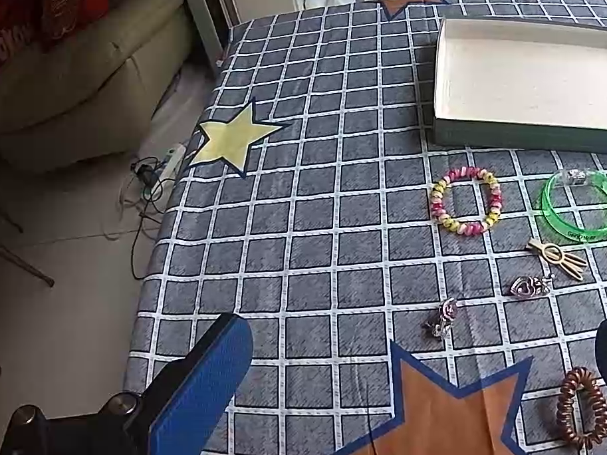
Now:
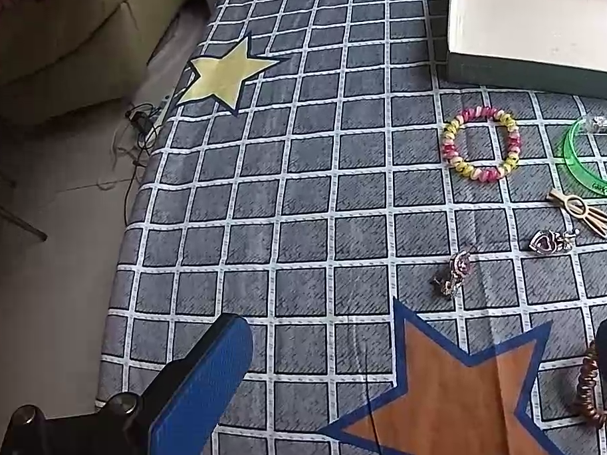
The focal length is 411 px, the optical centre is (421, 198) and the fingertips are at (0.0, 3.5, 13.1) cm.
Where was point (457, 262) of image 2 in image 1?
[446, 308]
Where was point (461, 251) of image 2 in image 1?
[449, 298]
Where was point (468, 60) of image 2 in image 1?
[453, 125]
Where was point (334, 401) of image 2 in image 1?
[339, 431]
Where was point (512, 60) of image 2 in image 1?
[494, 122]
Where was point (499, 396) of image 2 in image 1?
[486, 424]
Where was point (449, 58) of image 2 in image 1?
[436, 122]
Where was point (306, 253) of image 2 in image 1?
[311, 303]
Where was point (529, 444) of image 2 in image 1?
out of view
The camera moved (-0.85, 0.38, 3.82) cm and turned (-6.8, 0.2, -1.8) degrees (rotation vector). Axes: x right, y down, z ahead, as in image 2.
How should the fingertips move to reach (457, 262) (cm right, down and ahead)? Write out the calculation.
Match in image 1: (446, 308)
Lens distortion: small
With the camera's turn undone = (446, 308) rotated by (6.8, -0.2, 1.8) degrees = (441, 258)
Shift in x = 441 − 457 = -16 px
Pixels from centre = 441 − 421 = 20 px
Depth = (focal length × move right − pixels from centre × move ahead) ÷ shift = (411 × (-0.85) − 20 × 3.82) ÷ (-16) = (-349.35 − 76.4) ÷ (-16) = -425.75 ÷ (-16) = 26.6 cm
Right of the camera = (x − centre x) × depth ÷ focal length = (457 − 421) × 26.6 ÷ 411 = 2.3 cm
Down from the camera = (y − centre y) × depth ÷ focal length = (262 − 198) × 26.6 ÷ 411 = 4.1 cm
Offset = (right, down, depth) − fingertips = (2.3, 4.1, 26.6) − (0.0, 3.5, 13.1) = (2.3, 0.6, 13.5) cm
Between the fingers? no
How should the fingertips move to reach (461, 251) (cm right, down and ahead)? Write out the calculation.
Match in image 1: (449, 298)
Lens distortion: small
With the camera's turn undone = (449, 298) rotated by (6.8, -0.2, 1.8) degrees = (445, 248)
Shift in x = 445 − 461 = -16 px
Pixels from centre = 445 − 421 = 24 px
Depth = (focal length × move right − pixels from centre × move ahead) ÷ shift = (411 × (-0.85) − 24 × 3.82) ÷ (-16) = (-349.35 − 91.68) ÷ (-16) = -441.03 ÷ (-16) = 27.6 cm
Right of the camera = (x − centre x) × depth ÷ focal length = (461 − 421) × 27.6 ÷ 411 = 2.7 cm
Down from the camera = (y − centre y) × depth ÷ focal length = (251 − 198) × 27.6 ÷ 411 = 3.6 cm
Offset = (right, down, depth) − fingertips = (2.7, 3.6, 27.6) − (0.0, 3.5, 13.1) = (2.7, 0.1, 14.5) cm
Between the fingers? no
